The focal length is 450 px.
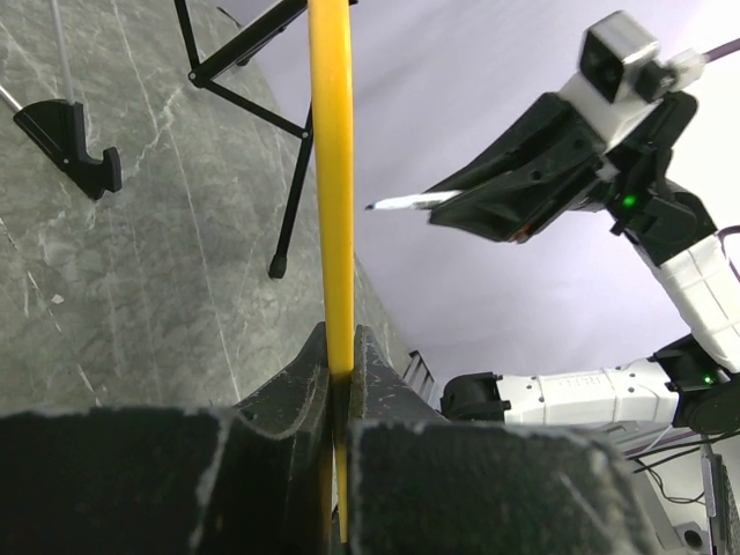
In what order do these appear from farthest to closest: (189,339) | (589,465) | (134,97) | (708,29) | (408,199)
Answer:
(708,29) > (134,97) > (189,339) > (408,199) > (589,465)

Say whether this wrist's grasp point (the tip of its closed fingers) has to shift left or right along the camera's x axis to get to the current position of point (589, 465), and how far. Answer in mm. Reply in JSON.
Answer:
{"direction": "right", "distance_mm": 22}

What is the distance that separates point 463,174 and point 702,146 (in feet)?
1.87

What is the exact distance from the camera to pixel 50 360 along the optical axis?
25.1 centimetres

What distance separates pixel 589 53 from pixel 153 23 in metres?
0.50

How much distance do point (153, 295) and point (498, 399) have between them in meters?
0.39

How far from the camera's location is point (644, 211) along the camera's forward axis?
1.240 ft

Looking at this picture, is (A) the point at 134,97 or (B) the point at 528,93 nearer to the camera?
(A) the point at 134,97

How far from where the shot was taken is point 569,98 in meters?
0.32

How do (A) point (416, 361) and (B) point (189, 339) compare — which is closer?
(B) point (189, 339)

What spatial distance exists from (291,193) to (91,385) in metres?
0.29

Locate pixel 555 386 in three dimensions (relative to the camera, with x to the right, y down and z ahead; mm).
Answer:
(220, 125, 530)

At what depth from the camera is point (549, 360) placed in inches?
32.21

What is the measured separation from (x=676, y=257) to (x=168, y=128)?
51.0 cm

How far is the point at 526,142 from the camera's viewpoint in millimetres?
323

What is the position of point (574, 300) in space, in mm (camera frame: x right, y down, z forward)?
(360, 34, 789)

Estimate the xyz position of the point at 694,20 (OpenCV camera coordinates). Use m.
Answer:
(0.478, -0.382, 0.658)

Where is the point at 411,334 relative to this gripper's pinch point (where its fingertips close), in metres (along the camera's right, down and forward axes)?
(0.088, 0.087, 0.725)

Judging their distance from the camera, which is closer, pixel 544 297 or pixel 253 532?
pixel 253 532

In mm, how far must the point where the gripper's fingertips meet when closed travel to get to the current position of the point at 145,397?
211

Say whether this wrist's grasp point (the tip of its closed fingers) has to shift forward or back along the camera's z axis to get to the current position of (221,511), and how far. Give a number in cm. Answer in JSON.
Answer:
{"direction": "back", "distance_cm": 11.3}

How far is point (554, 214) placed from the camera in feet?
1.12

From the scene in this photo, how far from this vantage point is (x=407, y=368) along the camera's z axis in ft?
2.63

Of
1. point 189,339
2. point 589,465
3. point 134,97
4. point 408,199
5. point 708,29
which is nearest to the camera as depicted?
point 589,465

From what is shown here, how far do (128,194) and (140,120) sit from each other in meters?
0.10

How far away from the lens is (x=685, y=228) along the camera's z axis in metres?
0.38

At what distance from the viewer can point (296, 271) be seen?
1.901ft
